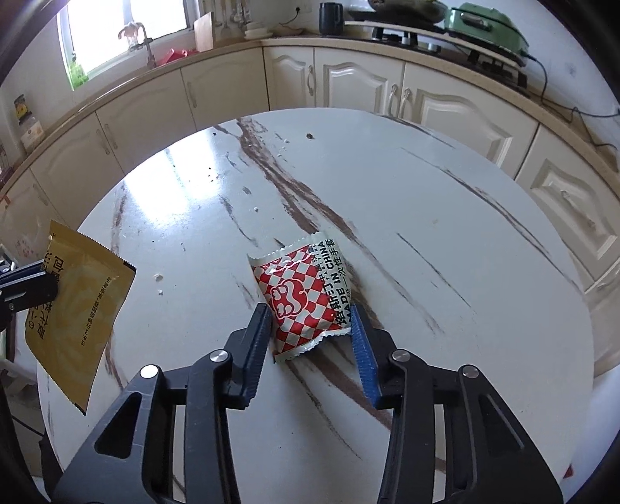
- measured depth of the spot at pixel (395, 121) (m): 0.29
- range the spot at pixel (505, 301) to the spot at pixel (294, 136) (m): 0.27
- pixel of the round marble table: (426, 194)
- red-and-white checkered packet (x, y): (302, 295)
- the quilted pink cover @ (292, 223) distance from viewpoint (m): no quilted pink cover in view
